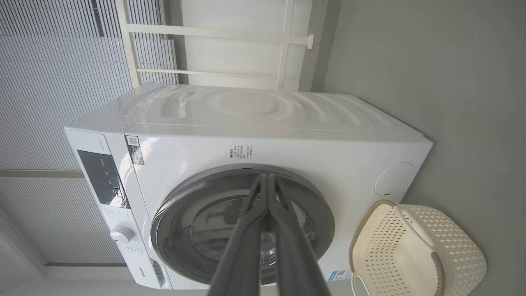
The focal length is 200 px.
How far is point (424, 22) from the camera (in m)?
0.515
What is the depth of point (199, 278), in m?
0.608
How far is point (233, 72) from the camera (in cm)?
125.2
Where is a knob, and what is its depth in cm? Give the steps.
Position in the image: (121, 234)
Endpoints: (113, 228), (129, 241)
Apparent size = sqrt((129 - 113)**2 + (241 - 228)**2) = 21 px
Real size ~ 5.4 cm
Distance = focal length * real size / apparent size = 200 * 5.4 / 21 = 51.4 cm
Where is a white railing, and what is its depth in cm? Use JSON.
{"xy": [284, 38], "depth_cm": 115.9}
